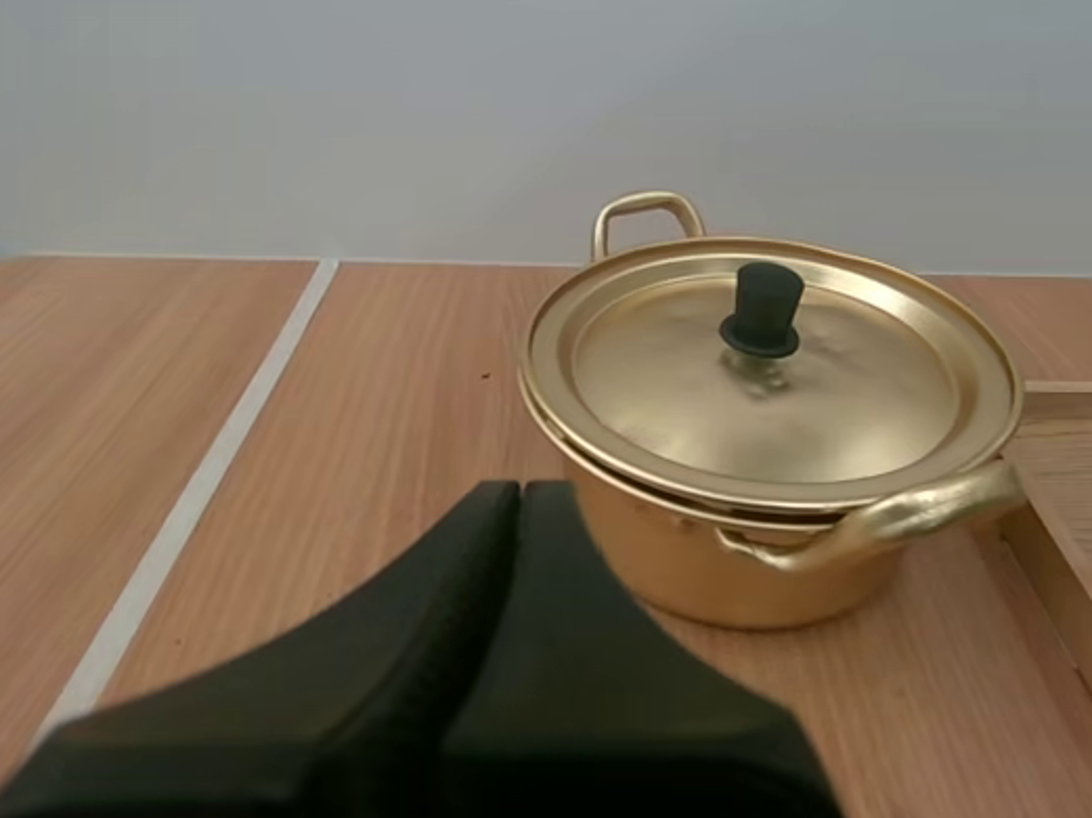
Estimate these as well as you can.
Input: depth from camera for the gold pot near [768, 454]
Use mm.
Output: 242 millimetres.
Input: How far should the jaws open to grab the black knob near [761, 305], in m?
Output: 0.021 metres.
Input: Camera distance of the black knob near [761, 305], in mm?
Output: 272 millimetres.
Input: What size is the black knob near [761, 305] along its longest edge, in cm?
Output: 3.2 centimetres.
